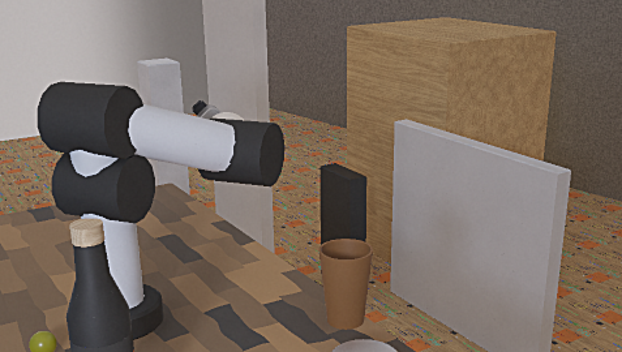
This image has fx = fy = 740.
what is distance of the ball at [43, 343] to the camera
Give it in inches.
34.9
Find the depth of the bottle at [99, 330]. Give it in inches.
27.4
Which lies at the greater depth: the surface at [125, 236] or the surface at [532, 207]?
surface at [532, 207]
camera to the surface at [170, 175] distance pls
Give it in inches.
104.2
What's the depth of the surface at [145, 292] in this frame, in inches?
38.8
